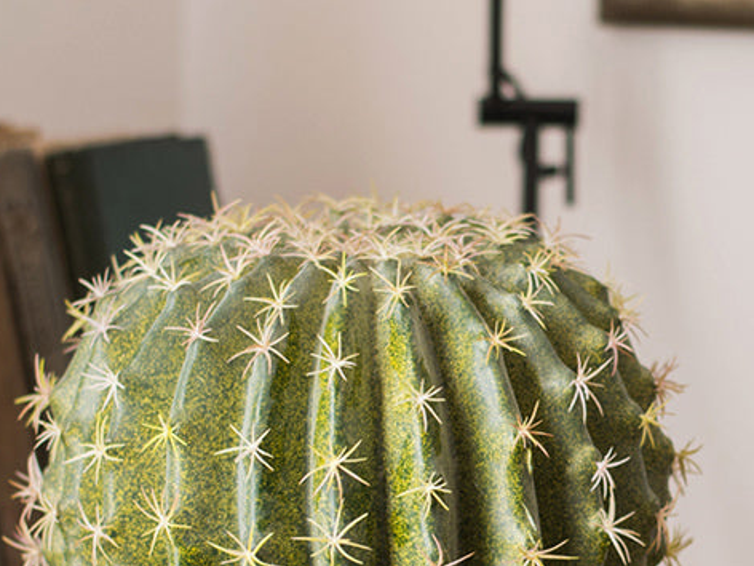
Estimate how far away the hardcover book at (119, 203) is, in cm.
196.0
